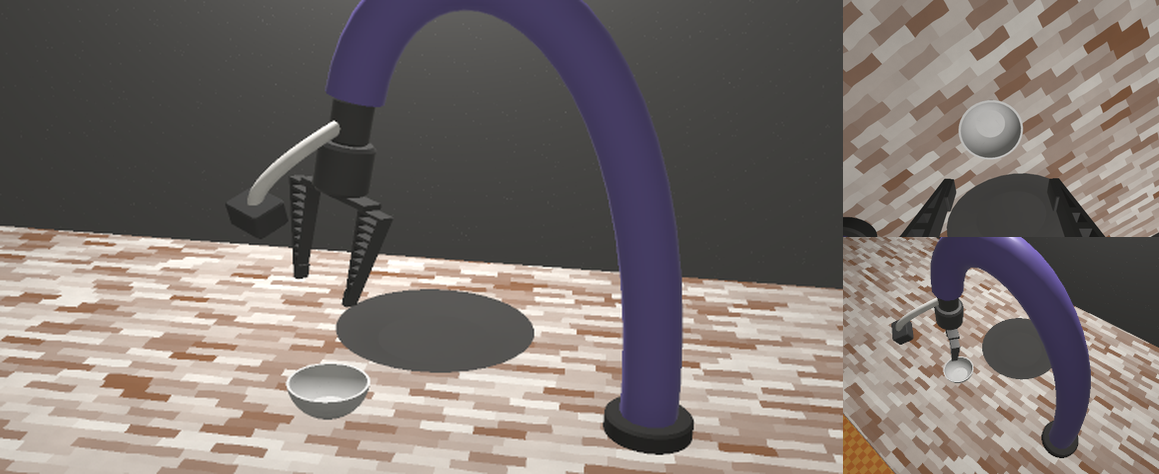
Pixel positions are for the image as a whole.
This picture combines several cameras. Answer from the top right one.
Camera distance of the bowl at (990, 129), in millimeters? approximately 241 mm
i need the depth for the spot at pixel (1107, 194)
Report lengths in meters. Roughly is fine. approximately 0.32 m
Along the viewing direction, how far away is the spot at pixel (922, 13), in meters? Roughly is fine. approximately 0.19 m
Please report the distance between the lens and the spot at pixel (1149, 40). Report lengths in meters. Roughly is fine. approximately 0.23 m
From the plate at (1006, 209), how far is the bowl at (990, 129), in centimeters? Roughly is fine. approximately 17 cm
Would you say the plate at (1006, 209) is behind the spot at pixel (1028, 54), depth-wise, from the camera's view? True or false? true
